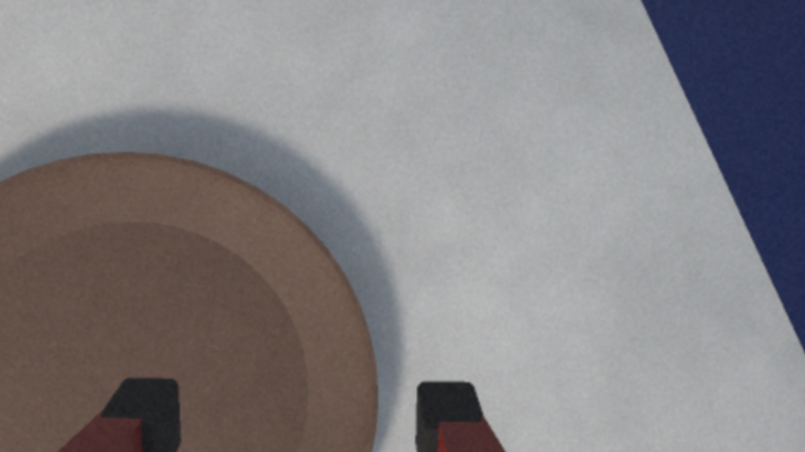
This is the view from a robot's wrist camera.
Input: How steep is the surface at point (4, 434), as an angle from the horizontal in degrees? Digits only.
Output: 0
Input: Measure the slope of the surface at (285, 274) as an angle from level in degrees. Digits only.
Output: 23
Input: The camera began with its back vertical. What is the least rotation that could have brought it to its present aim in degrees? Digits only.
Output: 76
